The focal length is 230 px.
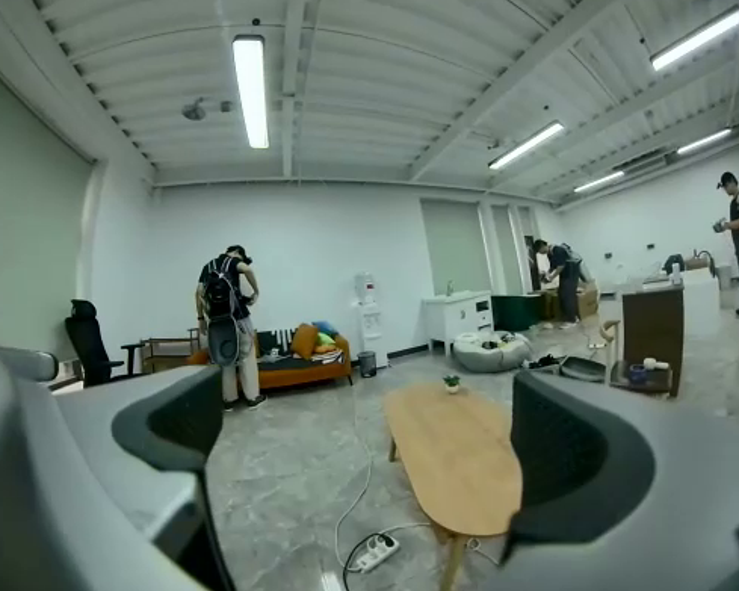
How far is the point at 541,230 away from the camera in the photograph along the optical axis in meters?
4.819

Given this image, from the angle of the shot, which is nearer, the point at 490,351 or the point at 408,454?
the point at 408,454

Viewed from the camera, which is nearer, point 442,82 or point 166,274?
point 442,82

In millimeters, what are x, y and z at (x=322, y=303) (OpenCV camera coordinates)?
(-626, 107, 3035)

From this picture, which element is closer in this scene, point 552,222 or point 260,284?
point 260,284

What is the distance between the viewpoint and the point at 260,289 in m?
2.754

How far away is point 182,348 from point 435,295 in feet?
12.178

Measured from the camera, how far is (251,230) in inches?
106.52

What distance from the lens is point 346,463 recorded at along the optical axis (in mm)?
1293

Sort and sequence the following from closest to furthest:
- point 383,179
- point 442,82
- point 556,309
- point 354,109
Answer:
point 442,82 → point 354,109 → point 383,179 → point 556,309

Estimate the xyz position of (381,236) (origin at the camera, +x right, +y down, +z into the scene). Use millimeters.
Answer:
(185, -887, 3356)

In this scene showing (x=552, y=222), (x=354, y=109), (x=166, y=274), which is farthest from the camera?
(x=552, y=222)

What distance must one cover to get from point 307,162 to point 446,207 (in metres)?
2.625

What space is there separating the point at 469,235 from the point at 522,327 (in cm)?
195.2

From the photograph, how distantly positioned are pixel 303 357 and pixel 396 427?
5.611 feet

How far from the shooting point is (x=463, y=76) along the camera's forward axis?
1.459m

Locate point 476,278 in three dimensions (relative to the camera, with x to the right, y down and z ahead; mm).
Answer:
(2057, -281, 4158)

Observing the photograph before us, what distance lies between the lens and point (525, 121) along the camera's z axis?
2093mm

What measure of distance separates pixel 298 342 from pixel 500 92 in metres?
3.374

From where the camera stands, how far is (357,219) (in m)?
3.223

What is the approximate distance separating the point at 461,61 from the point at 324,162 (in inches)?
83.83

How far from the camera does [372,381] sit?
2.621 metres

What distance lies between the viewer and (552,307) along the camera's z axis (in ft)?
12.511
